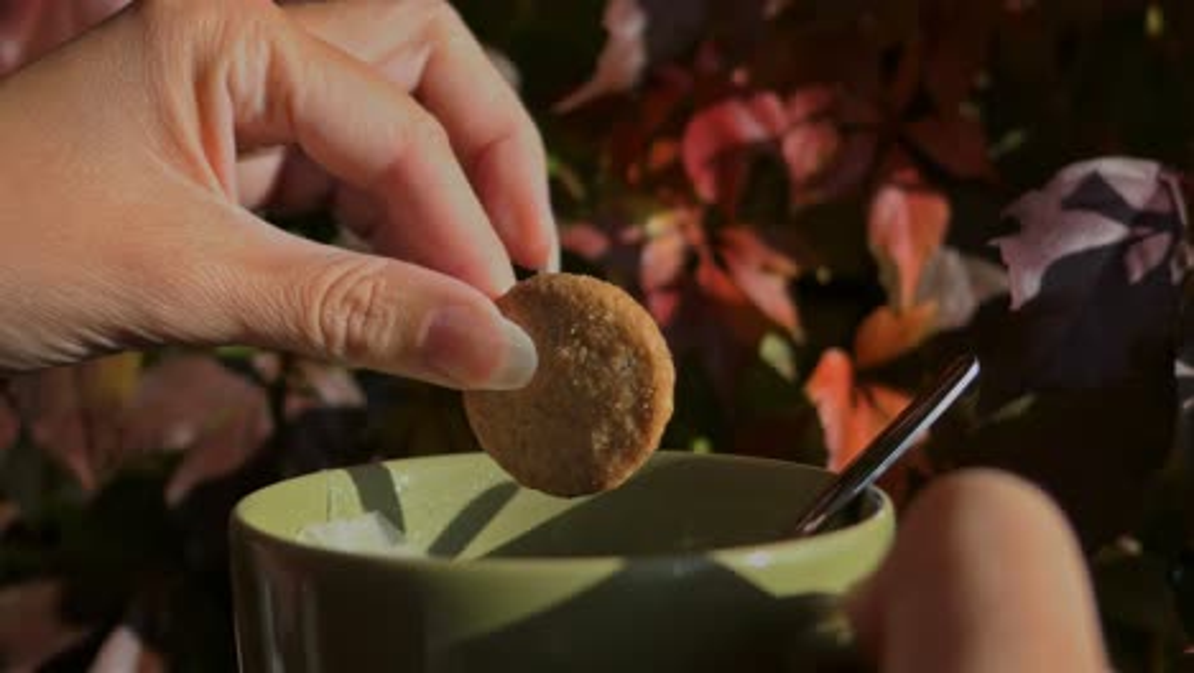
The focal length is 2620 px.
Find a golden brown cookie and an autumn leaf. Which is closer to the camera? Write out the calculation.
Golden brown cookie: at (577, 388), depth ≈ 53.5 cm
Autumn leaf: at (197, 419), depth ≈ 70.9 cm
Depths: 53.5 < 70.9
Answer: golden brown cookie
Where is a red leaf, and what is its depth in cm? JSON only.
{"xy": [1088, 223], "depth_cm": 59.0}
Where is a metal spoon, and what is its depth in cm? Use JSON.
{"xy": [889, 444], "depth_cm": 49.7}
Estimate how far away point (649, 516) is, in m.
0.54
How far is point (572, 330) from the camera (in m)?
0.54
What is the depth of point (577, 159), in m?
0.78
